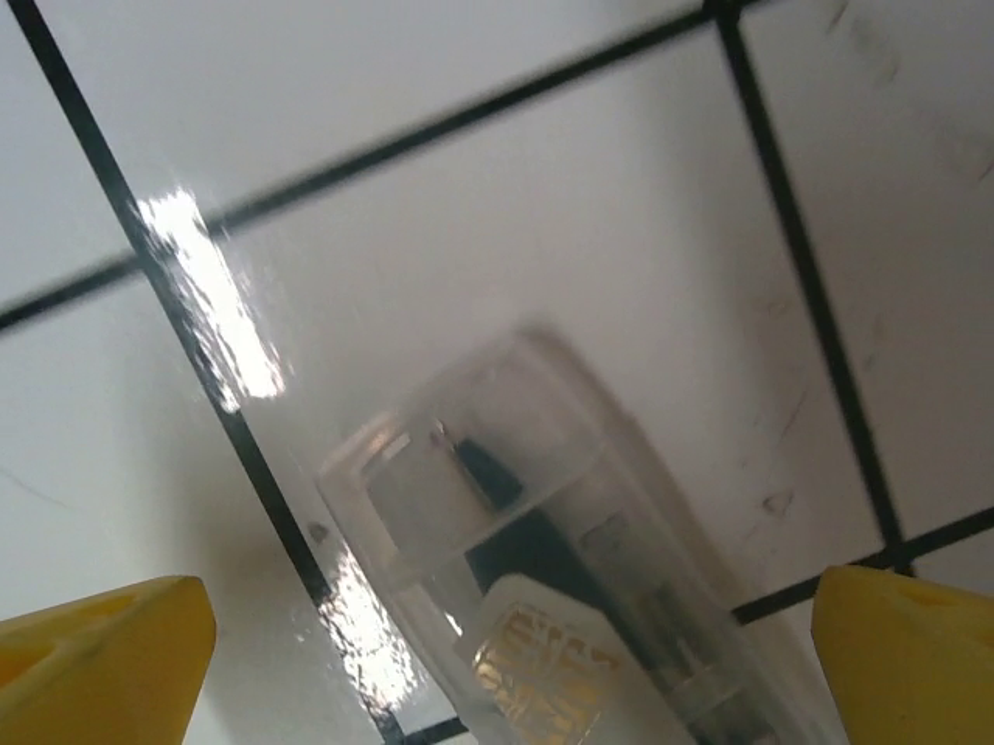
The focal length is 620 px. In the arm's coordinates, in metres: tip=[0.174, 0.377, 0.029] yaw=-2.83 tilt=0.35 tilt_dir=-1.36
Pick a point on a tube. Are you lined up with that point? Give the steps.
Tube: at (575, 621)
Spot straight below the gripper: (507, 573)
Offset right in the image ≈ 0.011 m
Offset up in the image ≈ -0.009 m
Image right, in the arm's axes = (cos(yaw), sin(yaw)) = (cos(-2.83), sin(-2.83)) = (-0.952, -0.307)
Image up, in the arm's axes = (-sin(yaw), cos(yaw)) = (0.307, -0.952)
Move = offset right * image right + offset up * image up = 0.011 * (-0.952, -0.307) + (-0.009) * (0.307, -0.952) = (-0.013, 0.005) m
Target = tip + move = (0.174, 0.377) + (-0.013, 0.005) = (0.161, 0.382) m
Distance to move = sqrt((-0.013)^2 + 0.005^2) = 0.014 m
Lined up (within 0.02 m)? 0.014 < 0.02, so yes
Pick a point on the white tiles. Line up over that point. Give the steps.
White tiles: at (513, 233)
Spot straight below the gripper: (507, 573)
Offset right in the image ≈ 0.002 m
Offset up in the image ≈ 0.057 m
Image right, in the arm's axes = (cos(yaw), sin(yaw)) = (cos(-2.83), sin(-2.83)) = (-0.952, -0.307)
Image up, in the arm's axes = (-sin(yaw), cos(yaw)) = (0.307, -0.952)
Move = offset right * image right + offset up * image up = 0.002 * (-0.952, -0.307) + 0.057 * (0.307, -0.952) = (0.016, -0.055) m
Target = tip + move = (0.174, 0.377) + (0.016, -0.055) = (0.190, 0.322) m
Distance to move = sqrt(0.016^2 + (-0.055)^2) = 0.057 m
Lined up before moving (within 0.02 m)? 0.057 >= 0.02, so no
